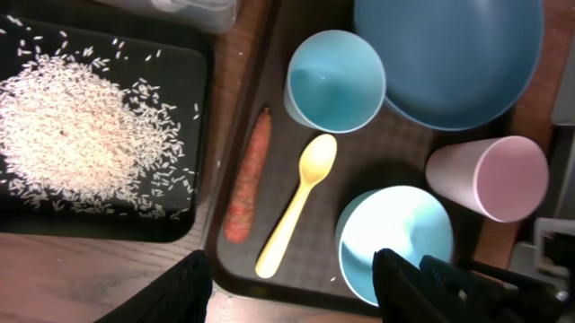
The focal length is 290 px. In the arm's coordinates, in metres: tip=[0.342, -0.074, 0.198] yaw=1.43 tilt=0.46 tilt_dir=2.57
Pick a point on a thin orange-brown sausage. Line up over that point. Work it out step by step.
Thin orange-brown sausage: pixel (240, 213)
Going straight down, the gripper lands at: (248, 189)
Gap right in the image ≈ -0.008 m
Gap up in the image ≈ -0.022 m
Image right, in the arm's axes = (cos(yaw), sin(yaw)) = (cos(1.43), sin(1.43)) = (0.140, 0.990)
Image up, in the arm's axes = (-sin(yaw), cos(yaw)) = (-0.990, 0.140)
Move = gap right × image right + gap up × image up = -0.008 × (0.140, 0.990) + (-0.022) × (-0.990, 0.140) = (0.021, -0.011) m
Goal = tip + move = (0.342, -0.074) + (0.021, -0.011) = (0.363, -0.085) m
Length of the move = √(0.021² + (-0.011)²) = 0.024 m
Lined up before moving (within 0.02 m)? 0.024 ≥ 0.02, so no
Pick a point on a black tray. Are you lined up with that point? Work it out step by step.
Black tray: pixel (178, 72)
Going straight down, the gripper lands at: (248, 189)
Gap right in the image ≈ -0.066 m
Gap up in the image ≈ 0.110 m
Image right, in the arm's axes = (cos(yaw), sin(yaw)) = (cos(1.43), sin(1.43)) = (0.140, 0.990)
Image up, in the arm's axes = (-sin(yaw), cos(yaw)) = (-0.990, 0.140)
Move = gap right × image right + gap up × image up = -0.066 × (0.140, 0.990) + 0.110 × (-0.990, 0.140) = (-0.118, -0.050) m
Goal = tip + move = (0.342, -0.074) + (-0.118, -0.050) = (0.224, -0.124) m
Length of the move = √((-0.118)² + (-0.050)²) = 0.128 m
Lined up (within 0.02 m)? 0.128 ≥ 0.02, so no
